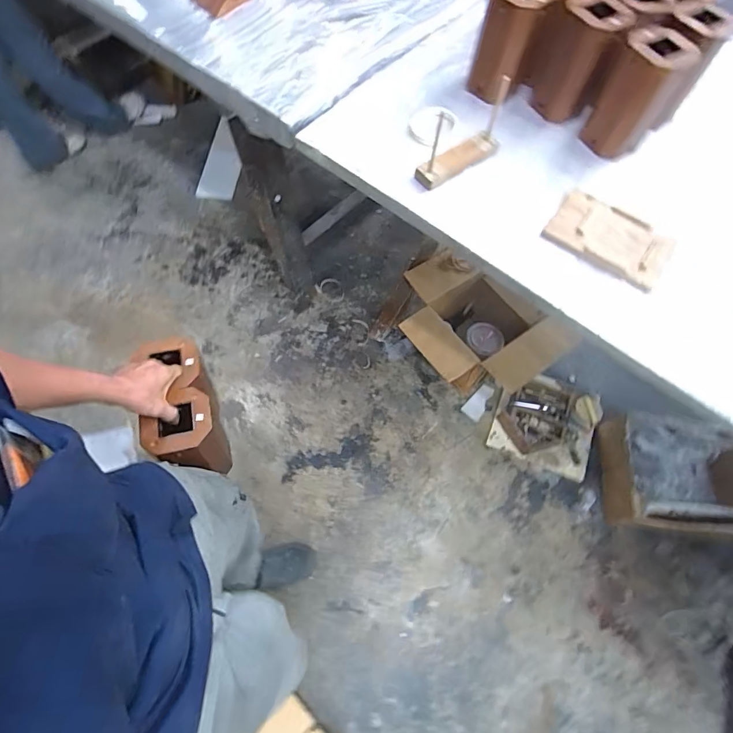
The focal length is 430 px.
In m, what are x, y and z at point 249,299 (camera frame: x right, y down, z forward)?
(-0.428, -0.243, 1.565)

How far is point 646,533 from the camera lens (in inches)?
48.57

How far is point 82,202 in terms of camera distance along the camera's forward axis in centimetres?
183.1

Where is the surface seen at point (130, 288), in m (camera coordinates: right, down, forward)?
(-0.864, -0.286, 1.573)

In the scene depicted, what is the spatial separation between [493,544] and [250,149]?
1320mm

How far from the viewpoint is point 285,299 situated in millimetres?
1564

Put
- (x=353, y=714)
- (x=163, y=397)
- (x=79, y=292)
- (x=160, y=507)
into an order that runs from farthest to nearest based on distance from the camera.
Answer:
(x=79, y=292) > (x=353, y=714) > (x=163, y=397) > (x=160, y=507)

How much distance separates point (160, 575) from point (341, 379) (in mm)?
1050

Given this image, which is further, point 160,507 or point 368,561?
point 368,561

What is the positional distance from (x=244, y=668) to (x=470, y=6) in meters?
1.390

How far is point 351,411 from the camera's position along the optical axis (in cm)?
138.0

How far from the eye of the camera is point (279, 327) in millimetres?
1505

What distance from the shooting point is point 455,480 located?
1300 mm

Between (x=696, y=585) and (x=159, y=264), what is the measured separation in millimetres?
2031

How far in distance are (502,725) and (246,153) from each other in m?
1.644

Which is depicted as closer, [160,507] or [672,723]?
[160,507]

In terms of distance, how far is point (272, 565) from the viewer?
113.1 cm

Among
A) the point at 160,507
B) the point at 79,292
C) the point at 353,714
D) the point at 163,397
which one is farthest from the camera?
the point at 79,292

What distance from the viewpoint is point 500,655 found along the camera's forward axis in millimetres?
1110

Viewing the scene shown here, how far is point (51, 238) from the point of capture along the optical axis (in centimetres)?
176.6

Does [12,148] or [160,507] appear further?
[12,148]

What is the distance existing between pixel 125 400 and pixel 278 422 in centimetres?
80.9

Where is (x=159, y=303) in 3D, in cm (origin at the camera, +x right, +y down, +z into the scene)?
(-74.2, -22.7, 153.9)
